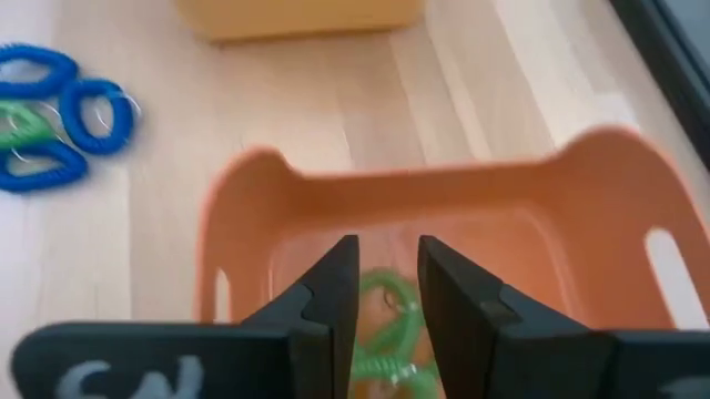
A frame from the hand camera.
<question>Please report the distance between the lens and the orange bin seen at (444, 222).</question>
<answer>23.1 cm</answer>
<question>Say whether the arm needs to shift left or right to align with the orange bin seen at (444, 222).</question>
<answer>right</answer>
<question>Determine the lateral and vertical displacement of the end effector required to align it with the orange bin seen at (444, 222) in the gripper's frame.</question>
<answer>4.7 cm to the right and 3.9 cm down</answer>
